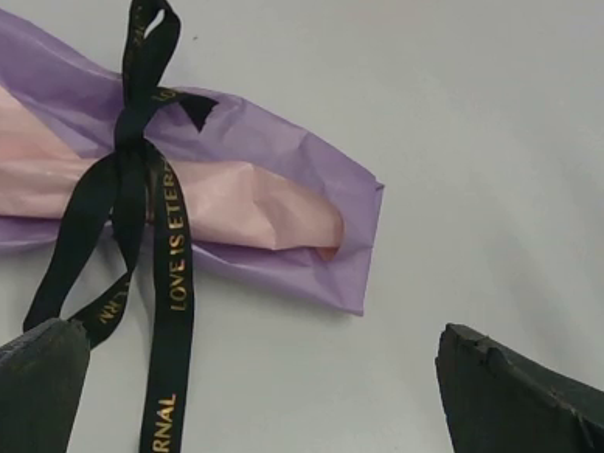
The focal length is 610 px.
the spot at pixel 510,335 to the spot at pixel 126,55 straight line (mm) = 335
the spot at pixel 499,42 to the spot at pixel 423,64 straight line (mm) = 110
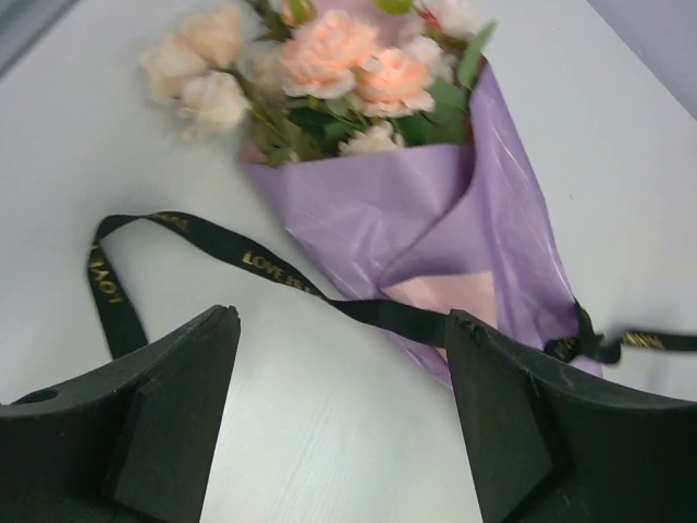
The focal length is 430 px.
the spot at pixel 144,105 to the spot at pixel 587,28 straight line (mm) = 521
the spot at pixel 129,488 to the spot at pixel 108,220 straight line (mm) = 256
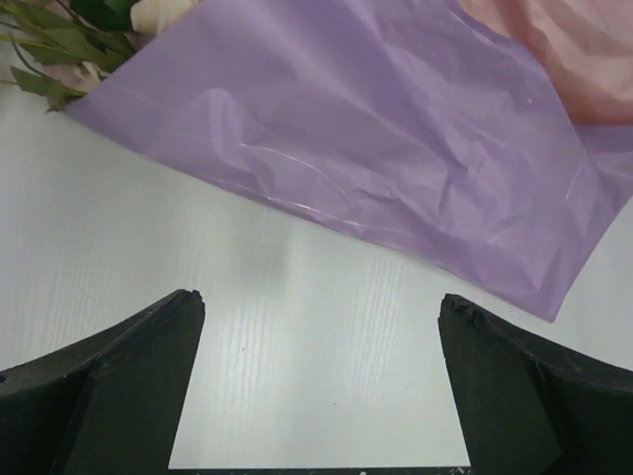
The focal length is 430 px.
the spot at pixel 568,81 to the spot at pixel 137,379 straight line (mm) = 375
the spot at pixel 373,95 to the spot at pixel 484,151 straight line (mm) = 110
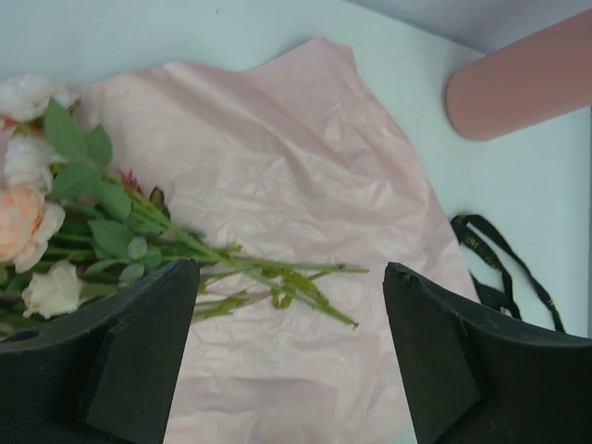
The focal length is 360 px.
the spot at pixel 10,143 to the spot at pixel 467,31 straight line (mm) = 613
the spot at pixel 263,301 to the spot at pixel 441,80 straight line (mm) = 432
